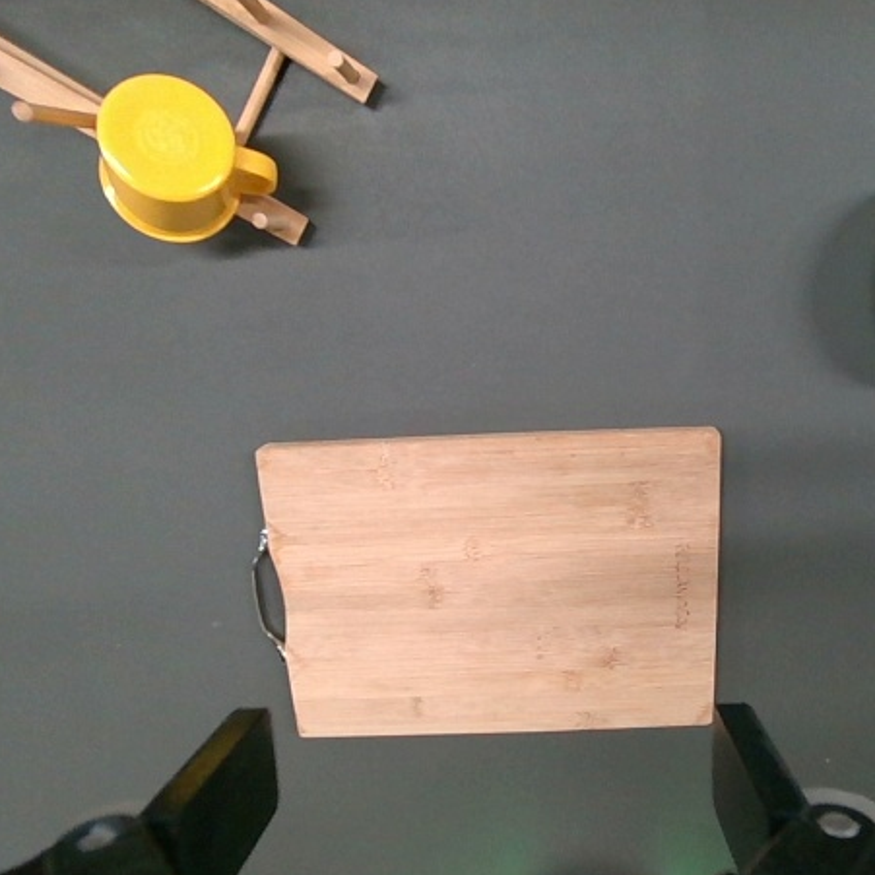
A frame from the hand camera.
Would the wooden cutting board make it through a 20 cm-wide passage?
A) No
B) Yes
A)

The wooden cutting board located at (489, 579) from the yellow cup located at (169, 158), distance?
A) 16.1 cm
B) 33.7 cm
B)

Say which is nearer to the lens: the wooden cutting board or the yellow cup.
A) the wooden cutting board
B) the yellow cup
B)

